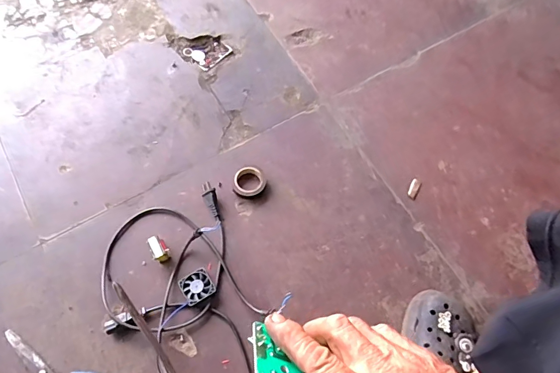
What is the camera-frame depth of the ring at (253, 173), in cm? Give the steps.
Edges: (233, 182), (266, 182)
Actual span parallel to the image plane ≈ 6.2 cm
Apparent span = 266 − 233 = 33 px
Focal length ≈ 400 px
Distance = focal length × actual span ÷ apparent span = 400 × 6.2 ÷ 33 = 75.2 cm
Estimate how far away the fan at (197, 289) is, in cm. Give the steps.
Edges: (182, 294), (211, 279)
Actual span parallel to the image plane ≈ 5.4 cm
Apparent span = √((211 − 182)² + (294 − 279)²) = 33 px
Distance = focal length × actual span ÷ apparent span = 400 × 5.4 ÷ 33 = 65.5 cm
